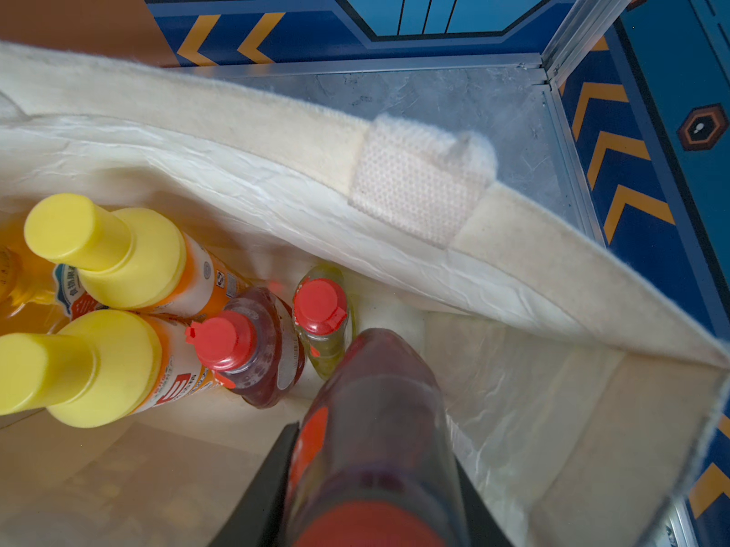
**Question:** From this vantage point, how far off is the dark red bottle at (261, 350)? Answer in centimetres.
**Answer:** The camera is 18 cm from the dark red bottle at (261, 350).

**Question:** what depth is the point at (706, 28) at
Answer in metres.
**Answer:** Looks like 0.32 m.

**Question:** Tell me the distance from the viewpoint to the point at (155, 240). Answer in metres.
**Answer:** Roughly 0.16 m.

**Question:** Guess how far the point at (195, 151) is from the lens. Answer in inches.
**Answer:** Approximately 5 in.

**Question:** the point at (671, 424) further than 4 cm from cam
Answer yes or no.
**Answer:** yes

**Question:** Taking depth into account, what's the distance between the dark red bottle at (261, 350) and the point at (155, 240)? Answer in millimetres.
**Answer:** 81 mm

